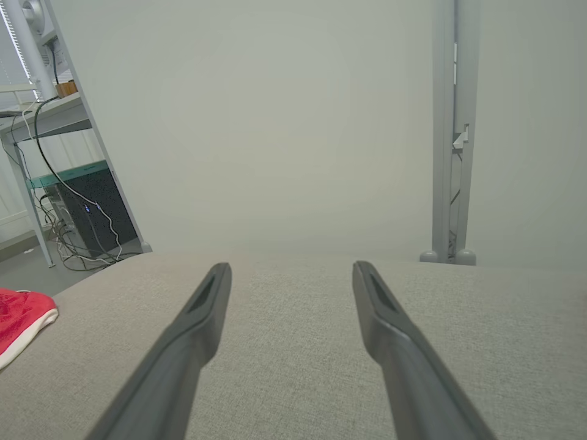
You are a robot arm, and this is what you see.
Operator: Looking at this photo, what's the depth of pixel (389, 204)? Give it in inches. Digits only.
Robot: 27.1
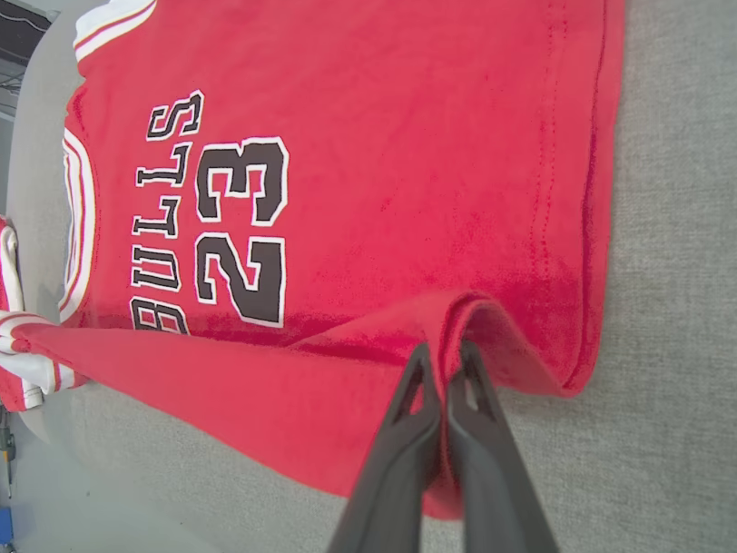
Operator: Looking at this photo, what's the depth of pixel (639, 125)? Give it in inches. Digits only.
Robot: 5.1
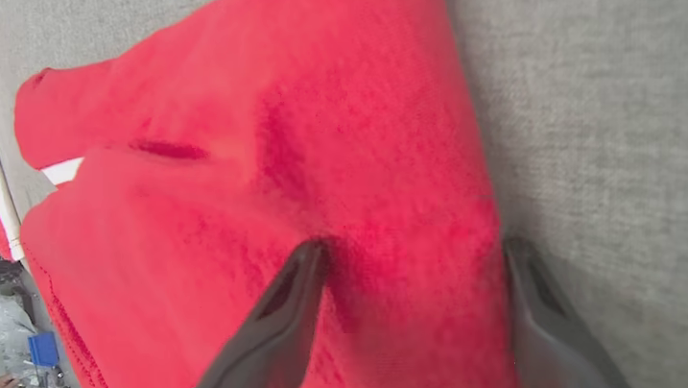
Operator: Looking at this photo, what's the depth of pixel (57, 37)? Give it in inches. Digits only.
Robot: 9.9
